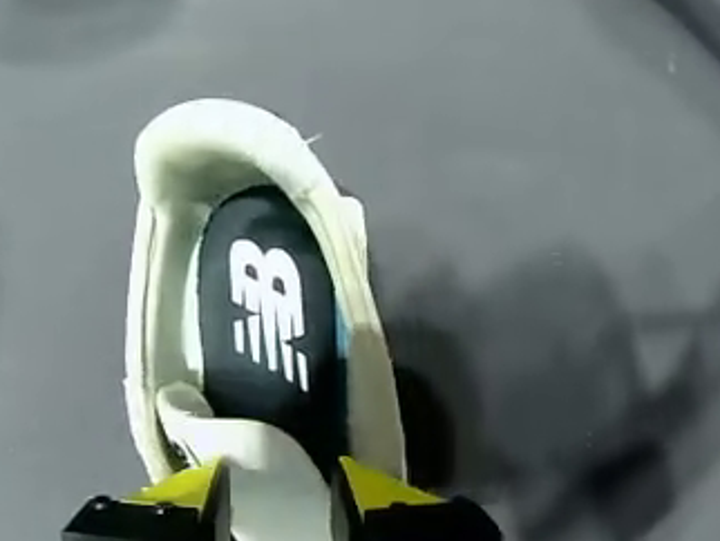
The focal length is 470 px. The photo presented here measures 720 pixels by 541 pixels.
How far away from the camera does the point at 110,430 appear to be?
20.6cm

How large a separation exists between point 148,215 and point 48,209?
0.446 ft

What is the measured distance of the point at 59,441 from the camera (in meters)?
0.202

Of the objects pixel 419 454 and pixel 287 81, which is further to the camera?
pixel 287 81

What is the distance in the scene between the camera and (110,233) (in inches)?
8.79

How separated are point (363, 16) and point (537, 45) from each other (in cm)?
11.0

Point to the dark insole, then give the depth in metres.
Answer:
[269, 316], 0.166 metres

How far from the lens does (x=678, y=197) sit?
0.252 m

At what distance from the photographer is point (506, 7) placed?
265 millimetres

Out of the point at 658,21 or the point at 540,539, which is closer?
the point at 540,539

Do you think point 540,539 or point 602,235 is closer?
point 540,539

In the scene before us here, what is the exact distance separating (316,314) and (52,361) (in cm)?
15.5

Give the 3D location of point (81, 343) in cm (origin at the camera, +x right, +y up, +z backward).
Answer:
(-14.3, -3.7, -21.2)

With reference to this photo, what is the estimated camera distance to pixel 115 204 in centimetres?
22.6

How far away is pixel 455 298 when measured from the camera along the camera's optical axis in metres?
0.231

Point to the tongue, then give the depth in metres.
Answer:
(258,445), 0.115 metres

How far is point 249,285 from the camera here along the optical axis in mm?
166

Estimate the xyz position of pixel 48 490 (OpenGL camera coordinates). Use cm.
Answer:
(-16.7, -12.0, -19.6)

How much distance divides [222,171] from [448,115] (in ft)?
0.486
